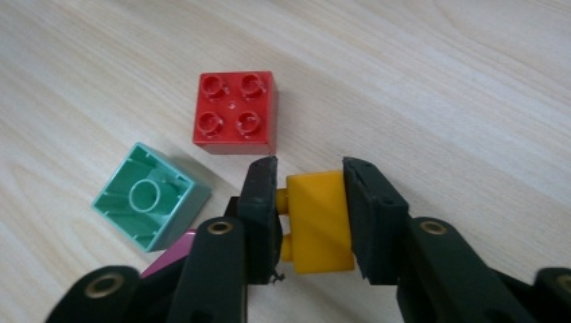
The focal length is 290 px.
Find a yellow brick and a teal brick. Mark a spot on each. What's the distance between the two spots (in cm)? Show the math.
Yellow brick: pixel (317, 218), depth ≈ 9.1 cm
Teal brick: pixel (148, 197), depth ≈ 12.1 cm
Difference across the image ≈ 6.6 cm
Depth difference = 12.1 − 9.1 = 3.0 cm
Straight-line distance = √(difference across the image² + depth difference²) = √(6.6² + 3.0²) = 7.2 cm
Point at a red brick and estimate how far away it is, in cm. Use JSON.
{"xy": [233, 112], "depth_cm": 11.9}
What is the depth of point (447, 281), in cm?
5.1
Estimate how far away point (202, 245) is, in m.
0.063
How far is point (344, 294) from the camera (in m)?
0.118
